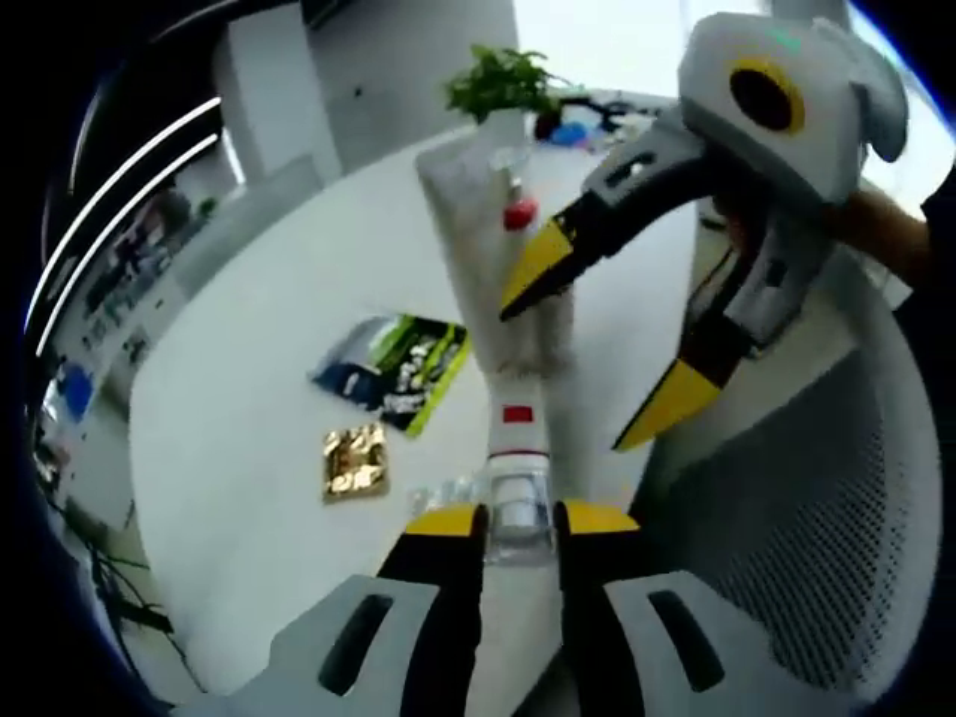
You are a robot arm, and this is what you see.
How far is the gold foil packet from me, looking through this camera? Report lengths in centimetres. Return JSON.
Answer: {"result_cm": 23.0}
